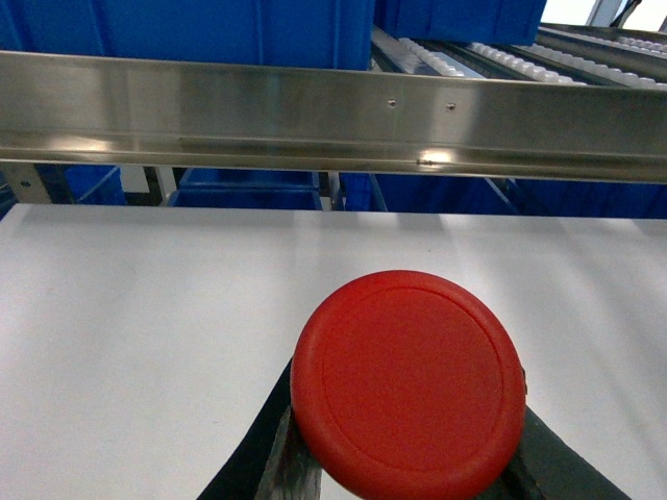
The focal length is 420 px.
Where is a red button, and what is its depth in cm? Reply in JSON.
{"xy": [409, 381], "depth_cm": 6.6}
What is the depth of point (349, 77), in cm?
34.0
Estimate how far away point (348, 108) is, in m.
0.357
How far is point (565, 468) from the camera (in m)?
0.060
